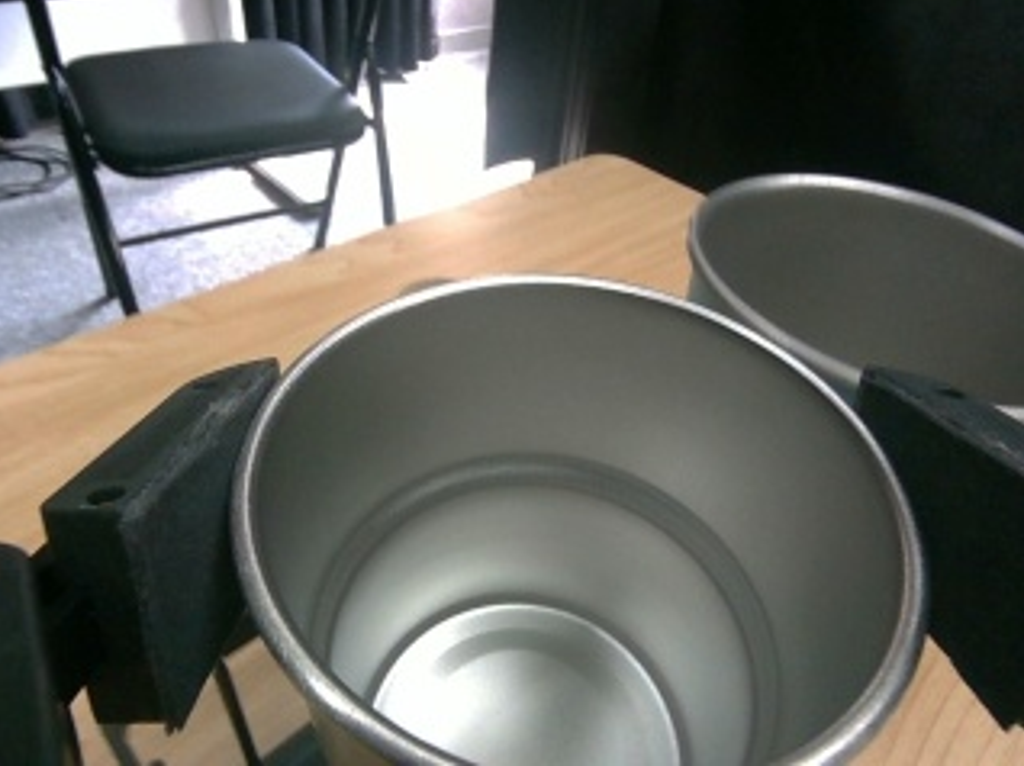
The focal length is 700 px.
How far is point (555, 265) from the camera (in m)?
0.431
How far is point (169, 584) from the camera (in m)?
0.068
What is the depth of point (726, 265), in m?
0.171
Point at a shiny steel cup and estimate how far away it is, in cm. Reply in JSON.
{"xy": [578, 532], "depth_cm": 11.9}
